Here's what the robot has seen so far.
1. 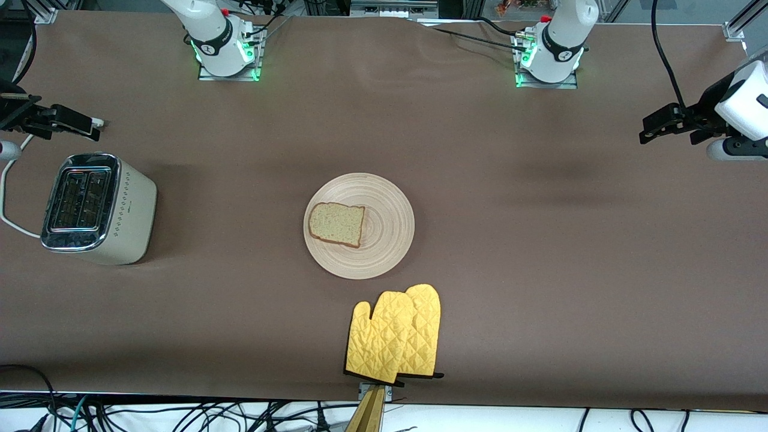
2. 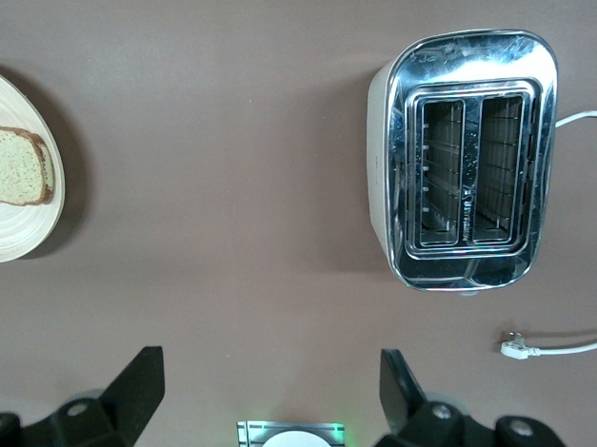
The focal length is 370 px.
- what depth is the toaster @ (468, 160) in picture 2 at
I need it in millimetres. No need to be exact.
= 346
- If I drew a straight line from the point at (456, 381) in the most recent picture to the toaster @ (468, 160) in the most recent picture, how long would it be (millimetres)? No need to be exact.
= 449
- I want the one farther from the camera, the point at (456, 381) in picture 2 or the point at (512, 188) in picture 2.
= point at (456, 381) in picture 2
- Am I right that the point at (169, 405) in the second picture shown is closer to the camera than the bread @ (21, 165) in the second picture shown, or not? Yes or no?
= No
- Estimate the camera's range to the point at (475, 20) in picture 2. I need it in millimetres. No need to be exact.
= 473
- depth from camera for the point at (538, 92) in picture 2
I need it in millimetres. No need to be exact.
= 324
